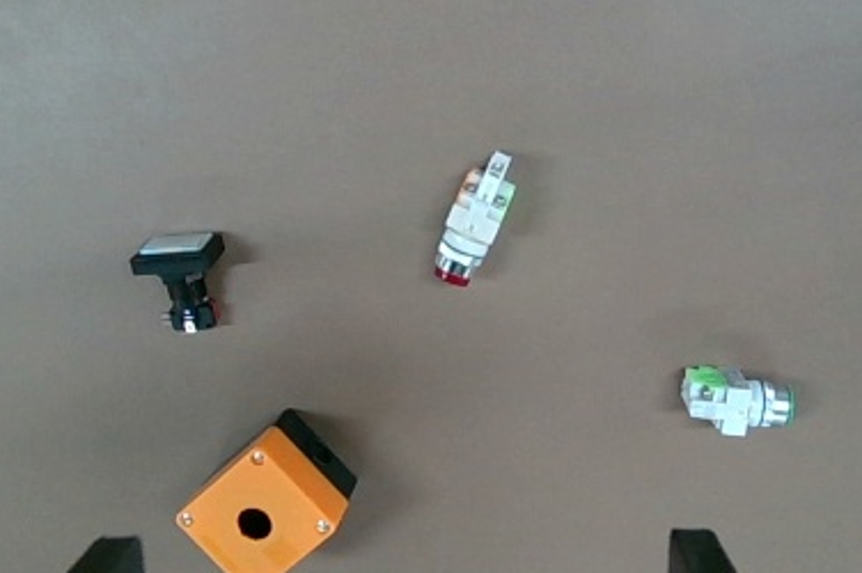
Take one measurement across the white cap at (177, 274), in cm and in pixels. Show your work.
Real size ≈ 6.3 cm
Opposite edges: (177, 234), (177, 331)
Apparent size = 331 - 234 = 97 px
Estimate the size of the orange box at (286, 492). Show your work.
Real size ≈ 9.7 cm
Opposite edges: (212, 560), (331, 452)
Apparent size = √((331 - 212)² + (560 - 452)²) = 161 px
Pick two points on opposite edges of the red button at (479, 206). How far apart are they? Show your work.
Real size ≈ 8.4 cm
Opposite edges: (447, 281), (503, 153)
Apparent size = √((503 - 447)² + (281 - 153)²) = 140 px
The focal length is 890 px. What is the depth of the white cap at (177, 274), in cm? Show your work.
Depth = focal length × real size / apparent size = 890 × 6.3 / 97 = 57.8 cm
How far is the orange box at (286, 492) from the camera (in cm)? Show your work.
Depth = focal length × real size / apparent size = 890 × 9.7 / 161 = 53.6 cm
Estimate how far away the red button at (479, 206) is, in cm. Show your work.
Depth = focal length × real size / apparent size = 890 × 8.4 / 140 = 53.4 cm
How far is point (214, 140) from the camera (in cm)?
56.7
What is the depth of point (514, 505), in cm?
59.5
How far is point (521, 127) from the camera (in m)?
0.55
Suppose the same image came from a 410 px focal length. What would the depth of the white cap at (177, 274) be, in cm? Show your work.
Depth = focal length × real size / apparent size = 410 × 6.3 / 97 = 26.6 cm
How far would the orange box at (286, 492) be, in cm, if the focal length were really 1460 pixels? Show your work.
Depth = focal length × real size / apparent size = 1460 × 9.7 / 161 = 88.0 cm
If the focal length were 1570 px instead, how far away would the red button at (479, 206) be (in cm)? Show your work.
Depth = focal length × real size / apparent size = 1570 × 8.4 / 140 = 94.2 cm
